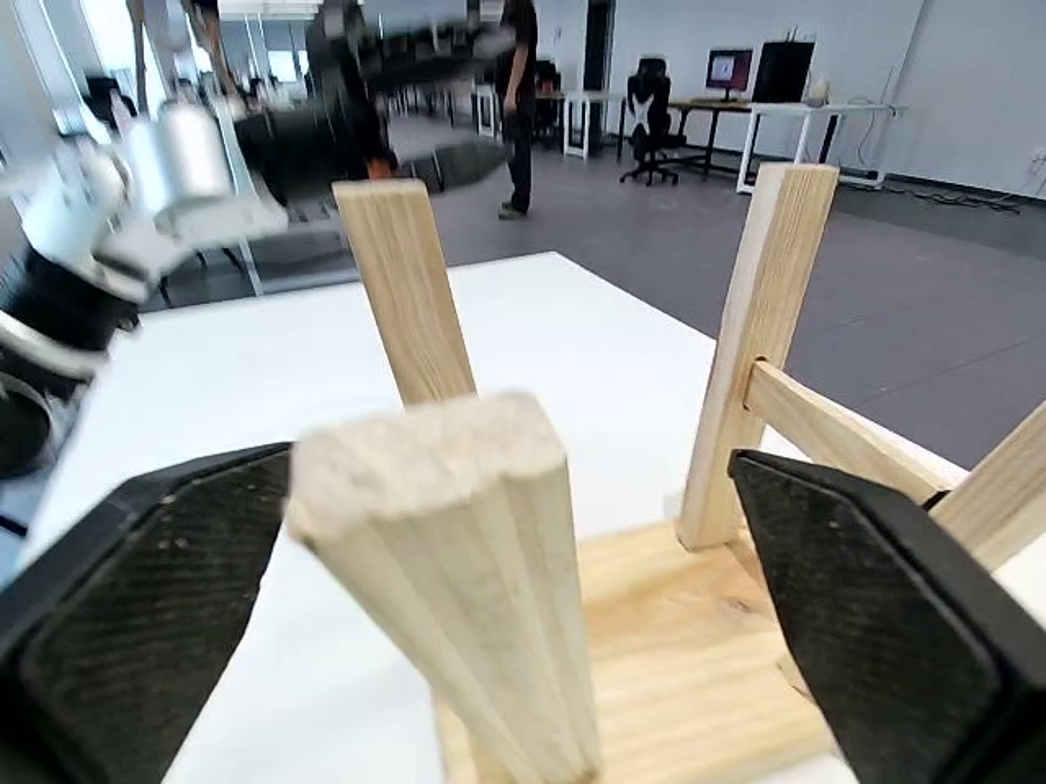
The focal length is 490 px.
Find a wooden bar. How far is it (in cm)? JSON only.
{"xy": [793, 195], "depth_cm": 20.6}
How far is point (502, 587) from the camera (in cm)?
8.9
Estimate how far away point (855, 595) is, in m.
0.065
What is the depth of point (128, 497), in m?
0.065
